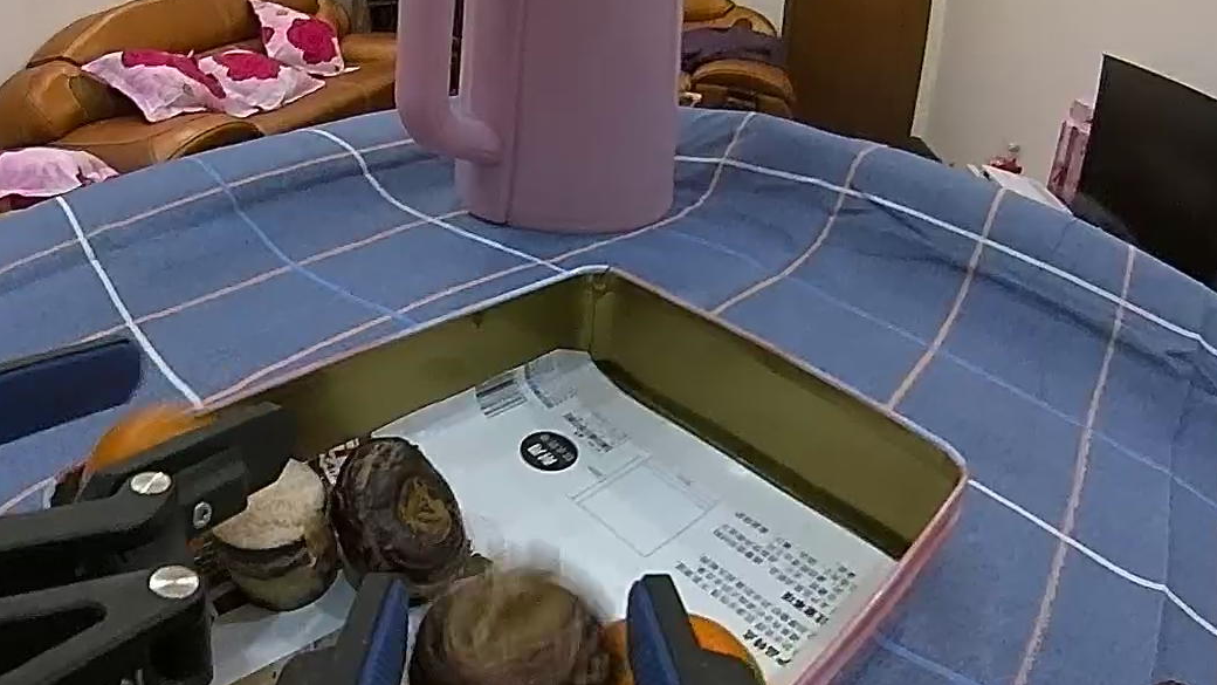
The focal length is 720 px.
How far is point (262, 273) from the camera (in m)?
0.35
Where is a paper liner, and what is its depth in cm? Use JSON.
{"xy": [621, 481], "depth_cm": 22.9}
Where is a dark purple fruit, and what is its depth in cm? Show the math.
Position in the image: (513, 657)
Endpoints: (411, 654), (613, 660)
Apparent size = √((613 − 411)² + (660 − 654)²) = 202 px
Physical size ≈ 3.2 cm
Distance from the camera = focal length × physical size / apparent size = 720 × 3.2 / 202 = 11.4 cm
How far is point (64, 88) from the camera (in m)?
1.86
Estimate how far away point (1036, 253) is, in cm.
30.9
